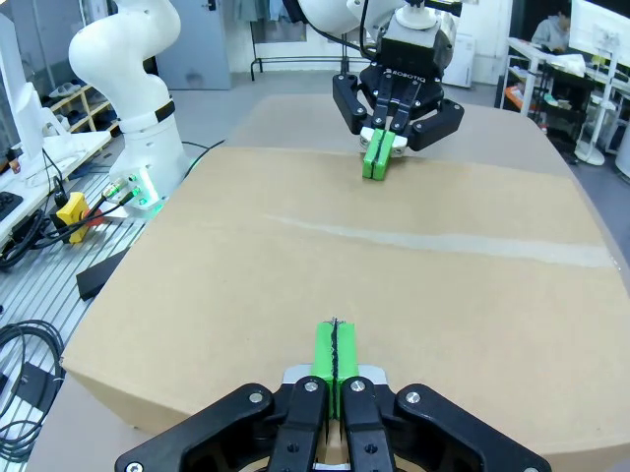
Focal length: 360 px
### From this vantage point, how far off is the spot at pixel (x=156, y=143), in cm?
61.4 cm

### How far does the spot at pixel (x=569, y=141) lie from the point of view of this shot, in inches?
87.6 in

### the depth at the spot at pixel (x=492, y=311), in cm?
17.1 cm

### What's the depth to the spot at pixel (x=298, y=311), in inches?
7.2 in

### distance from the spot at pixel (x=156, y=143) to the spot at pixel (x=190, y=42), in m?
3.306 m

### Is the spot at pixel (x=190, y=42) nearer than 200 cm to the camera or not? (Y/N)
N

